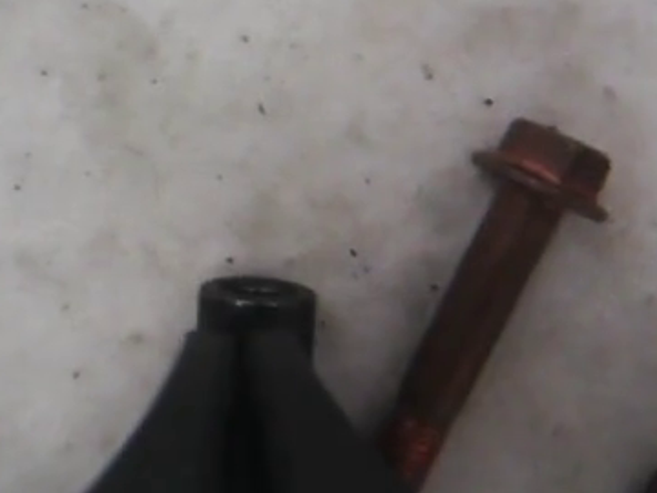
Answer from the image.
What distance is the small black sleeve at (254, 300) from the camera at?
Roughly 13.4 centimeters.
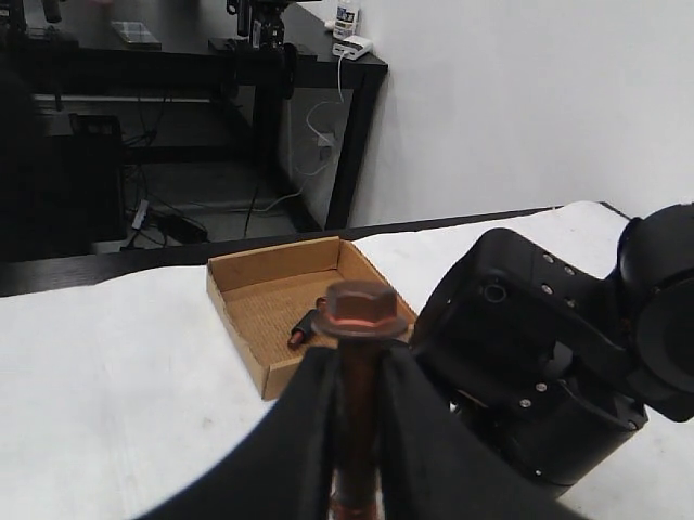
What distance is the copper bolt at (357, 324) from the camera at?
Roughly 10.9 centimeters.
